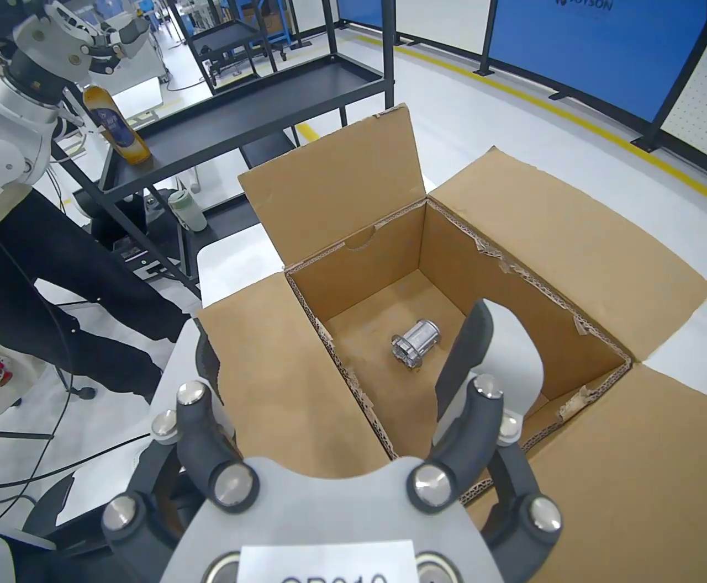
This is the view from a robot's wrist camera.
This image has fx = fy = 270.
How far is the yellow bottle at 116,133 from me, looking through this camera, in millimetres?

It's about 600 millimetres away.

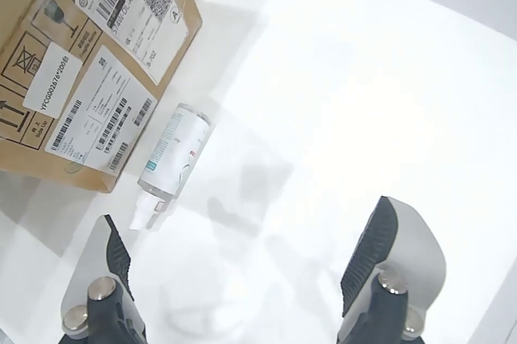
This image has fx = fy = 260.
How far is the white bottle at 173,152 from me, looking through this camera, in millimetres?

It's about 267 millimetres away.

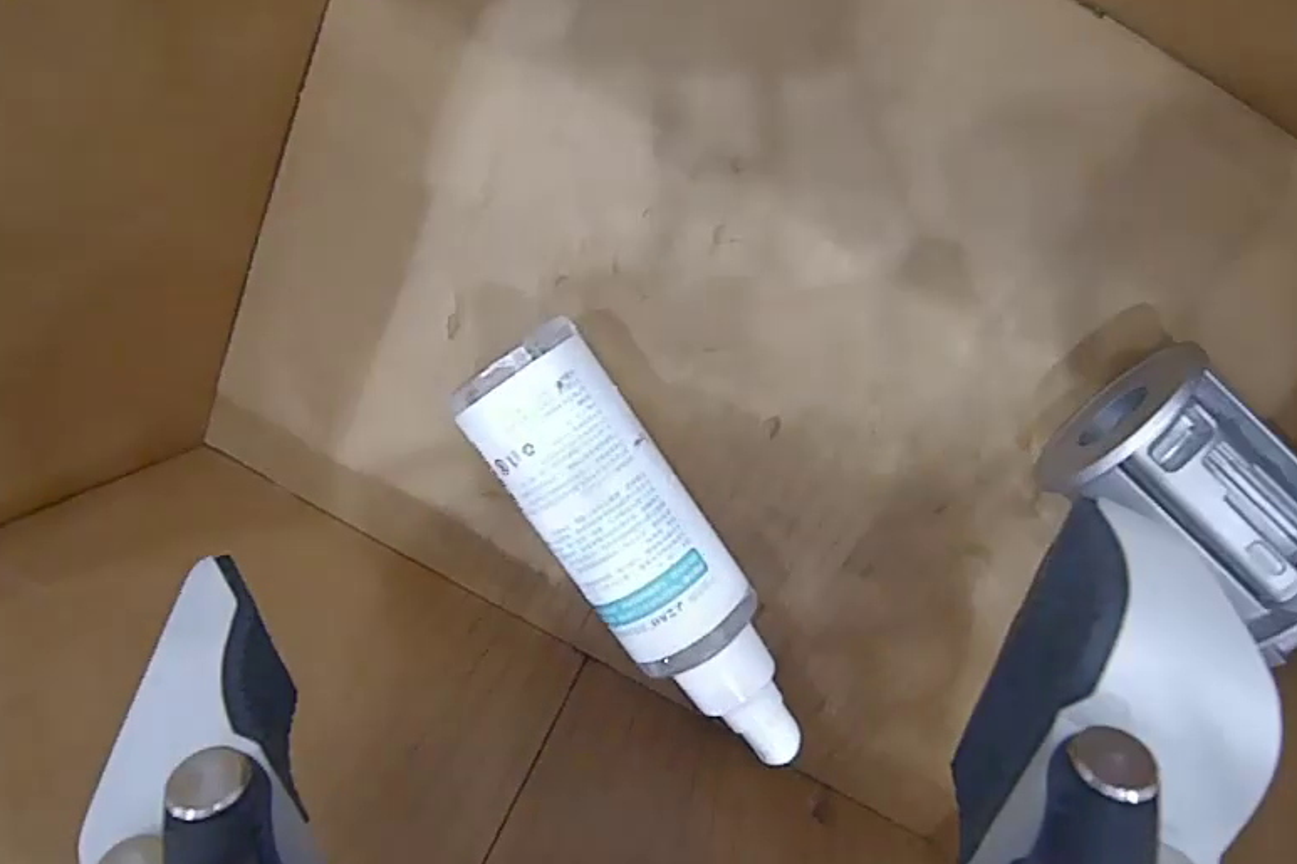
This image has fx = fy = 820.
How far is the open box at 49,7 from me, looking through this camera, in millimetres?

It's about 140 millimetres away.

